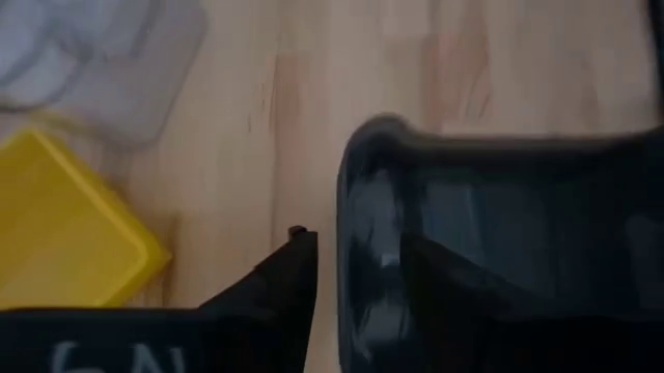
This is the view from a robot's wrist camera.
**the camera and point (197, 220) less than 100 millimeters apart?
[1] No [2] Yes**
[1] No

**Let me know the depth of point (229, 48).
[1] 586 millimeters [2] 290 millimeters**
[2] 290 millimeters

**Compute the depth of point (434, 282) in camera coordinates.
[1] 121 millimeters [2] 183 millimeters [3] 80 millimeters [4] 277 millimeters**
[3] 80 millimeters

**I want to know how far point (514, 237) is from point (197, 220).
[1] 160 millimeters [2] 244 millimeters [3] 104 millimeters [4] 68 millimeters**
[2] 244 millimeters

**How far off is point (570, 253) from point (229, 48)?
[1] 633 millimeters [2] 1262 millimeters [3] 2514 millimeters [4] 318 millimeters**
[4] 318 millimeters

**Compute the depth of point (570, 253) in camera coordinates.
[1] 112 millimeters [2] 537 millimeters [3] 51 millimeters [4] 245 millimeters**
[4] 245 millimeters

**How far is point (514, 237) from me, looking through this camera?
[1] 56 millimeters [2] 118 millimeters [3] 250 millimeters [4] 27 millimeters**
[3] 250 millimeters

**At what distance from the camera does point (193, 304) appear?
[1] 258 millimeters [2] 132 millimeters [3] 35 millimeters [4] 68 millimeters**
[1] 258 millimeters

